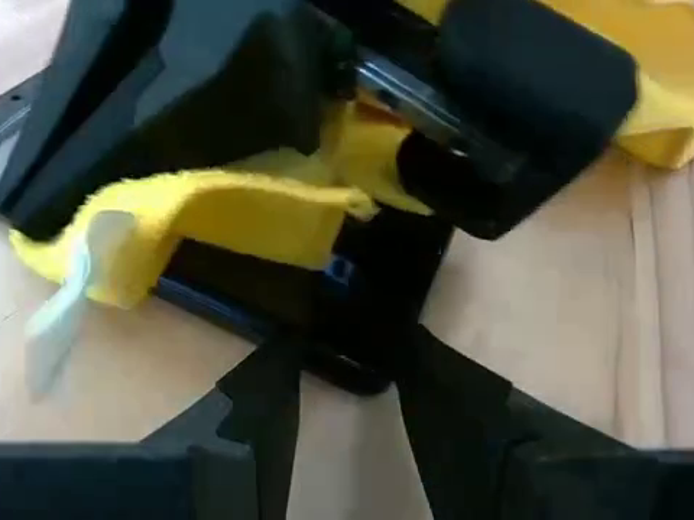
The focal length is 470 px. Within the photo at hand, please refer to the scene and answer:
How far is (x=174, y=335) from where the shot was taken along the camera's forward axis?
110mm

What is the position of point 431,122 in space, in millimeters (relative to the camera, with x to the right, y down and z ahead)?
(16, -27, 93)

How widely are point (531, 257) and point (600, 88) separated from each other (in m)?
0.07

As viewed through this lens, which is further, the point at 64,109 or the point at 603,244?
the point at 603,244

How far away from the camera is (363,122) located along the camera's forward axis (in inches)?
4.62

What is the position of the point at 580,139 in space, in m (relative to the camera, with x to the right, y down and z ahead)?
(0.038, -0.020, 0.079)

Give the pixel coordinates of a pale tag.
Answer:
[71, 296]

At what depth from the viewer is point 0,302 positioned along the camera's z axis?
0.11 meters

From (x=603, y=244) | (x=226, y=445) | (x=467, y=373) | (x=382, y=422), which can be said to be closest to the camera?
(x=226, y=445)

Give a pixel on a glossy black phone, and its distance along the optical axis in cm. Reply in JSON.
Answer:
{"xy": [317, 296], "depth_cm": 12.0}

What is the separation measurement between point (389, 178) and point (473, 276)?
0.04 m

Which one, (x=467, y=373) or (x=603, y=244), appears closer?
(x=467, y=373)

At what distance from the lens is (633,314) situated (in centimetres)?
13.9

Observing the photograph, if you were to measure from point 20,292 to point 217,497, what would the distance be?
0.326ft

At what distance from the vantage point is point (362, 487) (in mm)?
98

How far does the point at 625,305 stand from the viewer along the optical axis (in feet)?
0.46

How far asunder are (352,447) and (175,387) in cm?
4.2

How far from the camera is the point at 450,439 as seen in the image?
0.08 m

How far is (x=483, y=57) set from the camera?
83 mm
